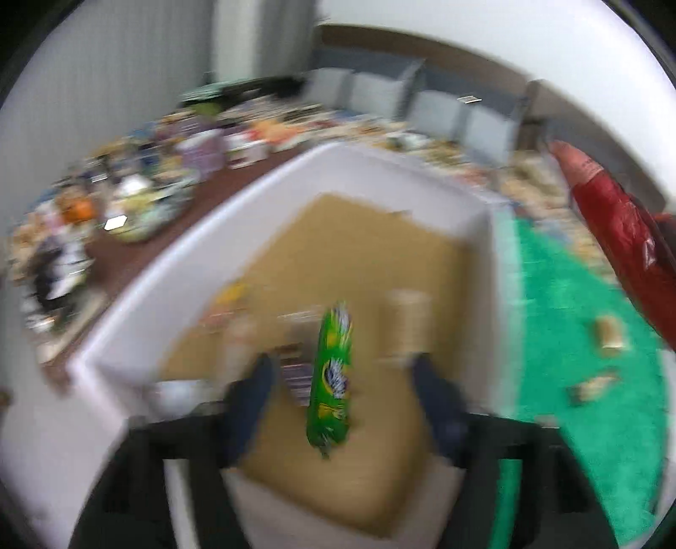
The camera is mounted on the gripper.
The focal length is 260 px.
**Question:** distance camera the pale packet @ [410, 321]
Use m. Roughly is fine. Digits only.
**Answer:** 0.31

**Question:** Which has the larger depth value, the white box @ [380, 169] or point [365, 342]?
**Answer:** white box @ [380, 169]

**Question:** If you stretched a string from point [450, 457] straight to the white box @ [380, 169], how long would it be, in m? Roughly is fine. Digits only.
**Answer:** 0.42

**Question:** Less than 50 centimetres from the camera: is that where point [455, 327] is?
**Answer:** yes

